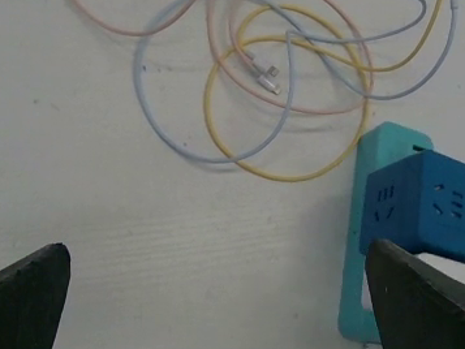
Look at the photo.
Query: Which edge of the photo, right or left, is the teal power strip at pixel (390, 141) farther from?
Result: left
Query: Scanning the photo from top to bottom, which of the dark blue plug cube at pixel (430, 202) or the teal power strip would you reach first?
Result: the teal power strip
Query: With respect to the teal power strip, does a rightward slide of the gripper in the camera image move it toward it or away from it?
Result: toward it
